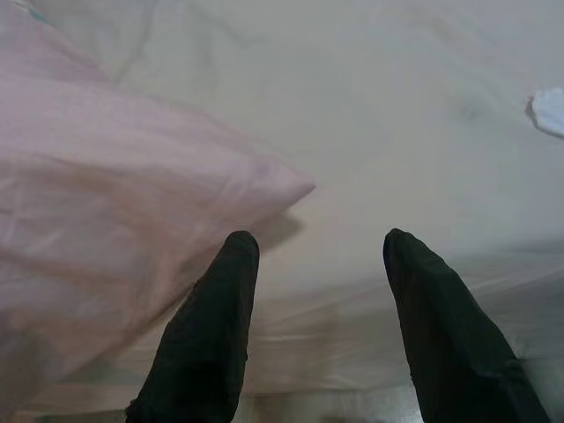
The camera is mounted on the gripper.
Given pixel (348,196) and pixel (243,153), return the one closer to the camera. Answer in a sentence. Of pixel (243,153) and pixel (348,196), the one nearer the lens is pixel (243,153).
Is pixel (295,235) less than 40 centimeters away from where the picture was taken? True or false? true
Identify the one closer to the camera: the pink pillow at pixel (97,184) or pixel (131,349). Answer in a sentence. Between the pink pillow at pixel (97,184) and pixel (131,349), the one closer to the camera is the pink pillow at pixel (97,184).
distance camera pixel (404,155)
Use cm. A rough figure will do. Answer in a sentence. The depth of pixel (404,155) is 29 centimeters.
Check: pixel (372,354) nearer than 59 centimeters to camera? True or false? true
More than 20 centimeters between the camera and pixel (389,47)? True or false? true
